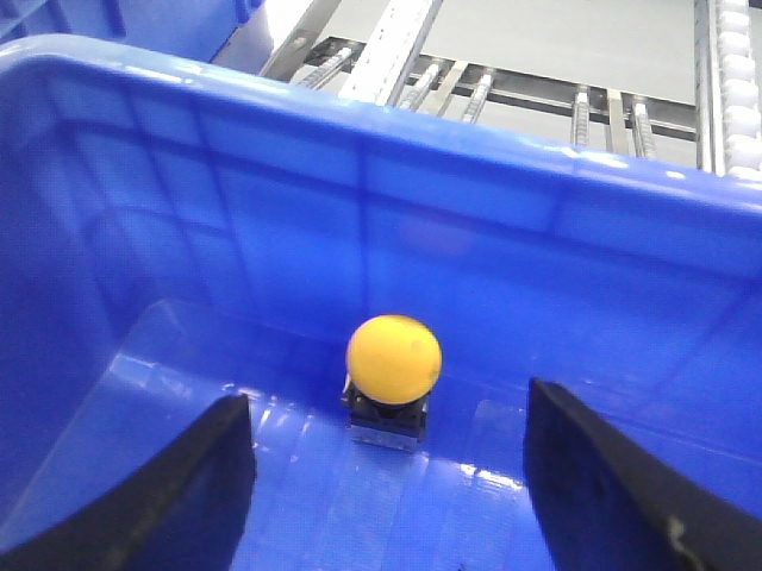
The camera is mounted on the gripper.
[INFO] required lateral move for the blue crate at pixel <207, 220>: left
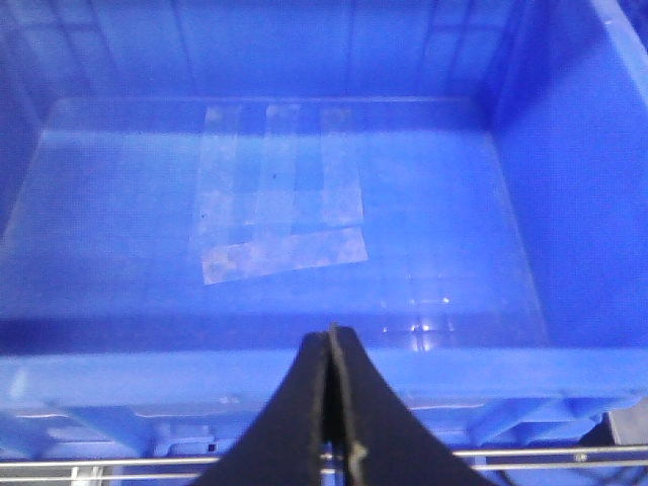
[INFO] required lateral move for the blue crate at pixel <237, 176>: left
